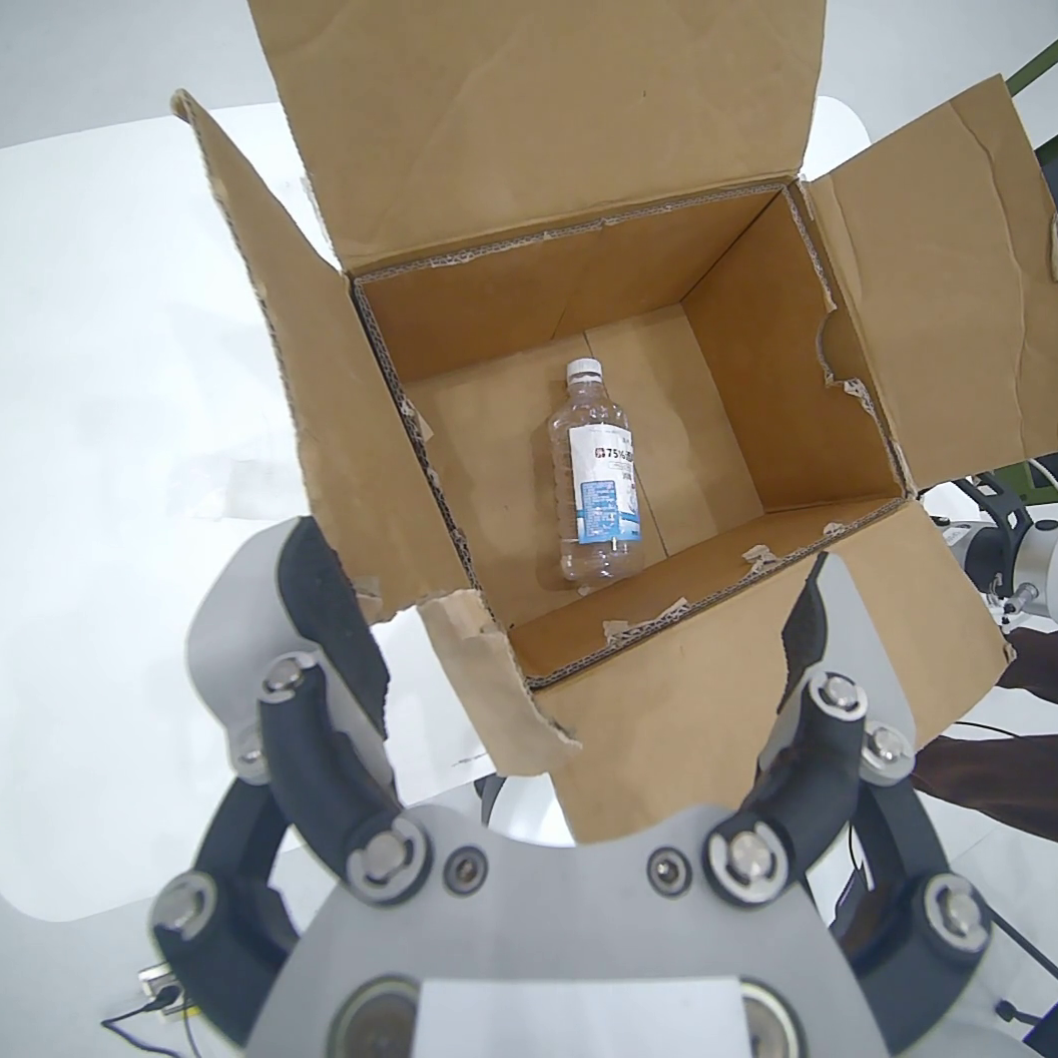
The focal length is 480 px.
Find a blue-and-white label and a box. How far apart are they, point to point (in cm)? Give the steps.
Blue-and-white label: pixel (601, 450), depth ≈ 36.8 cm
Box: pixel (538, 185), depth ≈ 24.8 cm
Gap across the image ≈ 12.8 cm
Depth gap = 36.8 − 24.8 = 12.0 cm
Straight-line distance = √(gap across the image² + depth gap²) = √(12.8² + 12.0²) = 17.5 cm
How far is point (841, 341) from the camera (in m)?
0.33
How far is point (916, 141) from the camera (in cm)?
25.2
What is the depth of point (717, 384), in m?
0.47
